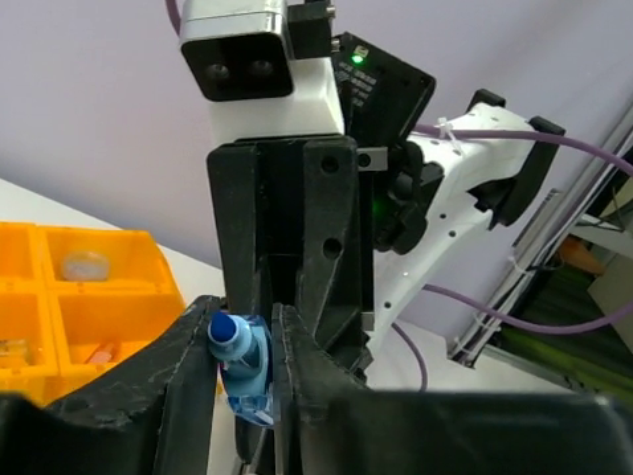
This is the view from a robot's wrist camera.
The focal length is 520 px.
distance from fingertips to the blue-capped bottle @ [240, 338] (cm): 2.7
